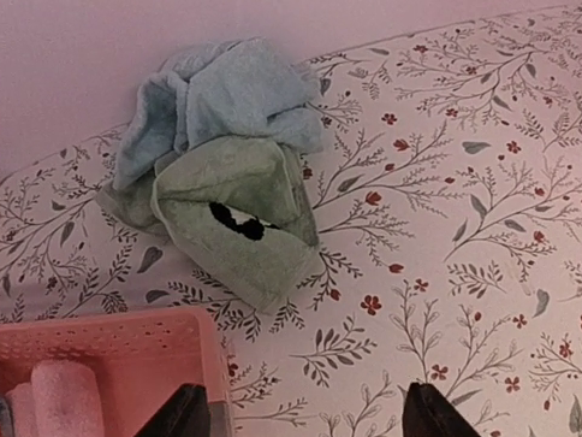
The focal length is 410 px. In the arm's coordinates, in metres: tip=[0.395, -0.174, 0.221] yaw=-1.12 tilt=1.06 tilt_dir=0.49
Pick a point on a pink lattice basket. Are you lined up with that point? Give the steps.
Pink lattice basket: pixel (142, 355)
Going straight down, the gripper lands at: (327, 433)
Gap right in the picture ≈ -0.152 m
Gap up in the picture ≈ 0.056 m
Picture right, in the arm's axes = (cos(yaw), sin(yaw)) = (cos(-1.12), sin(-1.12)) = (0.436, -0.900)
Picture up, in the arm's axes = (-sin(yaw), cos(yaw)) = (0.900, 0.436)
Move = gap right × picture right + gap up × picture up = -0.152 × (0.436, -0.900) + 0.056 × (0.900, 0.436) = (-0.016, 0.161) m
New position = tip + move = (0.395, -0.174) + (-0.016, 0.161) = (0.379, -0.013) m
Distance to move = √((-0.016)² + 0.161²) = 0.162 m
Lined up (within 0.02 m)? 0.162 ≥ 0.02, so no
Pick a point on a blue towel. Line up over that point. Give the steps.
Blue towel: pixel (227, 88)
Going straight down, the gripper lands at: (327, 433)
Gap right in the picture ≈ -0.079 m
Gap up in the picture ≈ 0.267 m
Picture right, in the arm's axes = (cos(yaw), sin(yaw)) = (cos(-1.12), sin(-1.12)) = (0.436, -0.900)
Picture up, in the arm's axes = (-sin(yaw), cos(yaw)) = (0.900, 0.436)
Move = gap right × picture right + gap up × picture up = -0.079 × (0.436, -0.900) + 0.267 × (0.900, 0.436) = (0.206, 0.188) m
New position = tip + move = (0.395, -0.174) + (0.206, 0.188) = (0.601, 0.014) m
Distance to move = √(0.206² + 0.188²) = 0.279 m
Lined up already (within 0.02 m)? 0.279 ≥ 0.02, so no
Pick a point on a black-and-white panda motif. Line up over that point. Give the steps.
Black-and-white panda motif: pixel (245, 225)
Going straight down, the gripper lands at: (327, 433)
Gap right in the picture ≈ -0.062 m
Gap up in the picture ≈ 0.159 m
Picture right, in the arm's axes = (cos(yaw), sin(yaw)) = (cos(-1.12), sin(-1.12)) = (0.436, -0.900)
Picture up, in the arm's axes = (-sin(yaw), cos(yaw)) = (0.900, 0.436)
Move = gap right × picture right + gap up × picture up = -0.062 × (0.436, -0.900) + 0.159 × (0.900, 0.436) = (0.116, 0.125) m
New position = tip + move = (0.395, -0.174) + (0.116, 0.125) = (0.511, -0.049) m
Distance to move = √(0.116² + 0.125²) = 0.171 m
Lined up already (within 0.02 m)? 0.171 ≥ 0.02, so no
